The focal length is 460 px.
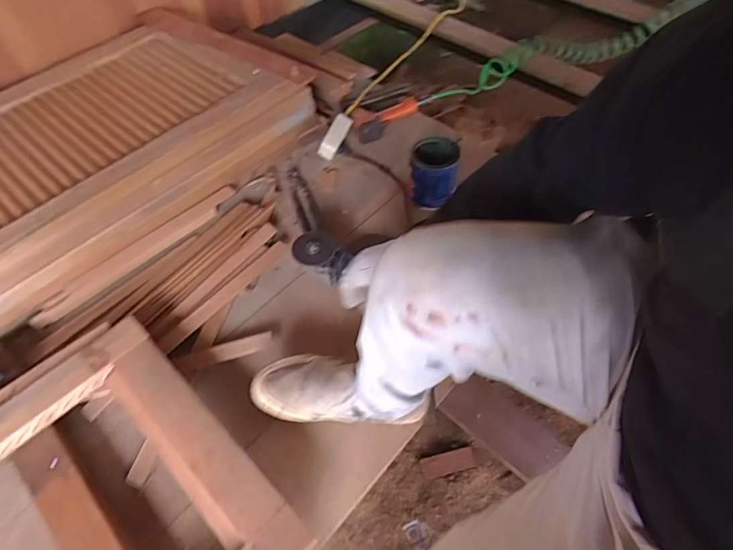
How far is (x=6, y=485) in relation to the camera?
73.4 centimetres

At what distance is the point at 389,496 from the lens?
1.544 meters

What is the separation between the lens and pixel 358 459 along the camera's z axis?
2.587 feet

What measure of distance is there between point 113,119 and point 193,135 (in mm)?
199

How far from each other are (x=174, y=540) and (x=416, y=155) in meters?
0.826

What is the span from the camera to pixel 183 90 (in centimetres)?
109.3

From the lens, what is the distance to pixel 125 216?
93.1 cm

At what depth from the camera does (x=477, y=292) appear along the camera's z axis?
368mm

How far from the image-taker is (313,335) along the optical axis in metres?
0.929

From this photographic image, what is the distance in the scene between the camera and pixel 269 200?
107.6 centimetres

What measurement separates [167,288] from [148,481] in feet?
1.218

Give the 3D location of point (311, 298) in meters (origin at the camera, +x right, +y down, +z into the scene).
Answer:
(-0.111, 0.047, 0.938)

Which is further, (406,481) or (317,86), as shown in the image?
(406,481)

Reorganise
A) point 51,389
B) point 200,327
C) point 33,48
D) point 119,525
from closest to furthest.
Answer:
point 119,525
point 51,389
point 200,327
point 33,48

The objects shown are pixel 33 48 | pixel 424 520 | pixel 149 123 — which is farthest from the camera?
pixel 424 520

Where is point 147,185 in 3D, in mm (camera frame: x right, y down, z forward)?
(-443, -182, 938)

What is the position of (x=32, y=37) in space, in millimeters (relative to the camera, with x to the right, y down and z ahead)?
(-807, -573, 1118)

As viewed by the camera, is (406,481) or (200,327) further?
(406,481)

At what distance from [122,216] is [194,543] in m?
0.616

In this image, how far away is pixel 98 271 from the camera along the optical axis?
3.113 feet

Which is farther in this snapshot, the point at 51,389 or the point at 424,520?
the point at 424,520

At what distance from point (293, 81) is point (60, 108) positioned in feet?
1.744

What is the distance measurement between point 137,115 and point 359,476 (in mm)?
893
